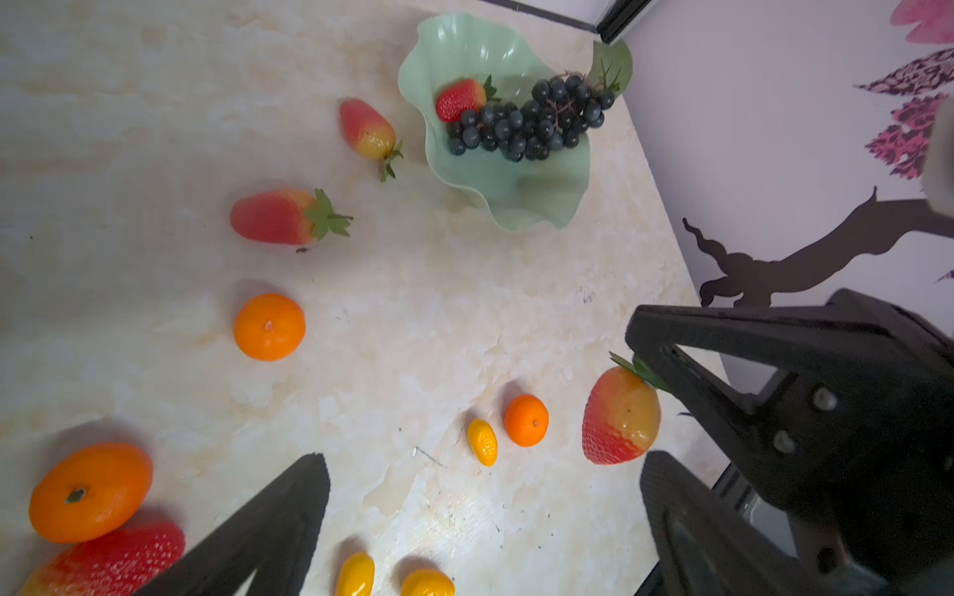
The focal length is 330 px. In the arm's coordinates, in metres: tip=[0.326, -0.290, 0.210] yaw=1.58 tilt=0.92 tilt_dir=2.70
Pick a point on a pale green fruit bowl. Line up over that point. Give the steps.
Pale green fruit bowl: pixel (528, 193)
Spot straight below the gripper: (351, 431)
Gap right in the picture: about 0.169 m
Gap up in the picture: about 0.240 m
Picture right, in the arm's axes = (cos(yaw), sin(yaw)) = (cos(1.58), sin(1.58)) = (-0.009, 1.000)
Picture up, in the arm's axes = (-sin(yaw), cos(yaw)) = (-1.000, -0.009)
Move = gap right * picture right + gap up * picture up = 0.169 * (-0.009, 1.000) + 0.240 * (-1.000, -0.009) = (-0.242, 0.167) m
Target = tip + move = (0.326, -0.290) + (-0.242, 0.167) = (0.084, -0.123) m
Distance to move = sqrt((-0.242)^2 + 0.167^2) = 0.294 m
Already lined up (within 0.02 m)? 0.294 >= 0.02, so no
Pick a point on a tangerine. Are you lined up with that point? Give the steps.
Tangerine: pixel (270, 321)
Spot straight below the gripper: (351, 431)
Gap right in the picture: about -0.065 m
Gap up in the picture: about 0.067 m
Picture right, in the arm's axes = (cos(yaw), sin(yaw)) = (cos(1.58), sin(1.58)) = (-0.009, 1.000)
Picture up, in the arm's axes = (-sin(yaw), cos(yaw)) = (-1.000, -0.009)
Move = gap right * picture right + gap up * picture up = -0.065 * (-0.009, 1.000) + 0.067 * (-1.000, -0.009) = (-0.066, -0.066) m
Target = tip + move = (0.326, -0.290) + (-0.066, -0.066) = (0.260, -0.356) m
Distance to move = sqrt((-0.066)^2 + (-0.066)^2) = 0.093 m
Lined up (within 0.02 m)? 0.093 >= 0.02, so no
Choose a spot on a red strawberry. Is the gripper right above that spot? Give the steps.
Red strawberry: pixel (621, 416)
Spot straight below the gripper: (351, 431)
Gap right in the picture: about 0.085 m
Gap up in the picture: about 0.012 m
Picture right, in the arm's axes = (cos(yaw), sin(yaw)) = (cos(1.58), sin(1.58)) = (-0.009, 1.000)
Picture up, in the arm's axes = (-sin(yaw), cos(yaw)) = (-1.000, -0.009)
Move = gap right * picture right + gap up * picture up = 0.085 * (-0.009, 1.000) + 0.012 * (-1.000, -0.009) = (-0.013, 0.085) m
Target = tip + move = (0.326, -0.290) + (-0.013, 0.085) = (0.313, -0.205) m
Distance to move = sqrt((-0.013)^2 + 0.085^2) = 0.086 m
Lined up (within 0.02 m)? 0.086 >= 0.02, so no
